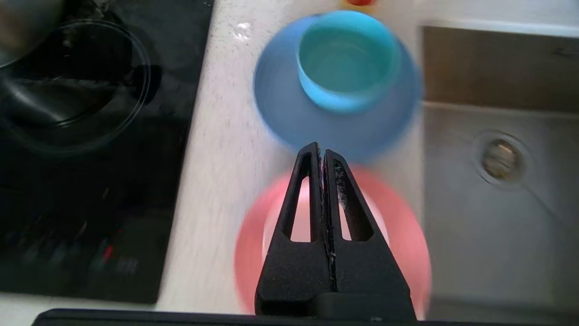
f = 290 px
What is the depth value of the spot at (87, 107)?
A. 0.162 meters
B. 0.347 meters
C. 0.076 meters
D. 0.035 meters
B. 0.347 meters
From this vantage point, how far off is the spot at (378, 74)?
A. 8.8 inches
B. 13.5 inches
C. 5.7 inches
B. 13.5 inches
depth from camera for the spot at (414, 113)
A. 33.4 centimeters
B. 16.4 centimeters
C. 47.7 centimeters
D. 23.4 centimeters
A. 33.4 centimeters
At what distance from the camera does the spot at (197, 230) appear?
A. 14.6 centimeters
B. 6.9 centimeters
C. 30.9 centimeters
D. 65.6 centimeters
C. 30.9 centimeters
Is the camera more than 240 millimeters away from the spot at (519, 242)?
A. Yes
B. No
A. Yes
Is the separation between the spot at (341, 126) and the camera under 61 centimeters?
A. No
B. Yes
B. Yes
